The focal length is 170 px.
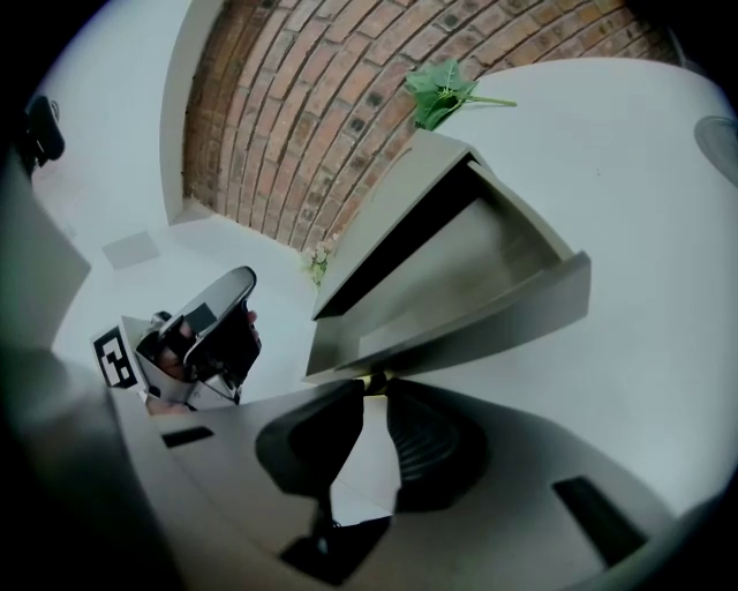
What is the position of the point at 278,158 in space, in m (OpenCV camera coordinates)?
(-0.287, -0.398, 0.397)

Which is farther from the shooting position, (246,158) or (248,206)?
(248,206)

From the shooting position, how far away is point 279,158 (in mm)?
398

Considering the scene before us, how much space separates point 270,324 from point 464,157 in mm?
634

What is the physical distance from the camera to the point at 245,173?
42.1 cm

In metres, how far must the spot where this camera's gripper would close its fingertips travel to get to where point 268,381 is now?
0.559

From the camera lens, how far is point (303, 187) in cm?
47.2

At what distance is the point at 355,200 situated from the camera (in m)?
0.503

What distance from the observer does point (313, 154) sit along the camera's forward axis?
39.4 cm

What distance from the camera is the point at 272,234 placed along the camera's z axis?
61.4 centimetres

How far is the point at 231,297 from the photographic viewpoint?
0.129m

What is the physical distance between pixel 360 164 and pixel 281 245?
44.4cm

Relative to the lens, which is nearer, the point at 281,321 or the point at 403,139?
the point at 403,139

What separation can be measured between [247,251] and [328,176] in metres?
0.406

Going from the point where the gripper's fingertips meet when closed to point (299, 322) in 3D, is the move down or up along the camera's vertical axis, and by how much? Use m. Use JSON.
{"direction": "down", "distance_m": 0.053}

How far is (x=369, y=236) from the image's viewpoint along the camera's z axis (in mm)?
150

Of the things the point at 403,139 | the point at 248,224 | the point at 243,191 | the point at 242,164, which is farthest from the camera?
the point at 248,224

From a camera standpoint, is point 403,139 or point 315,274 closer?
point 403,139

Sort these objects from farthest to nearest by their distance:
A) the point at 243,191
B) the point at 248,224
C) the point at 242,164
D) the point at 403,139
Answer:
1. the point at 248,224
2. the point at 243,191
3. the point at 242,164
4. the point at 403,139

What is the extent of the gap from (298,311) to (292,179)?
1.457 ft

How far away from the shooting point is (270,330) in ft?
1.715

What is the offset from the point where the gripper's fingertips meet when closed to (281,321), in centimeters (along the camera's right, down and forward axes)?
(-31.7, 4.5, 44.7)

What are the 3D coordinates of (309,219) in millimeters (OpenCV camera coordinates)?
(-232, -258, 562)

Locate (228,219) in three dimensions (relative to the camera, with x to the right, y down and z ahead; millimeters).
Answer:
(-595, -297, 548)

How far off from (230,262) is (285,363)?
0.405m

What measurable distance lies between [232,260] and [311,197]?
36.1cm

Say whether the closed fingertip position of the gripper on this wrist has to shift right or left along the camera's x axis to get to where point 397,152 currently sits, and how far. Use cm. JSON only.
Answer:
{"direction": "right", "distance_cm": 6.5}
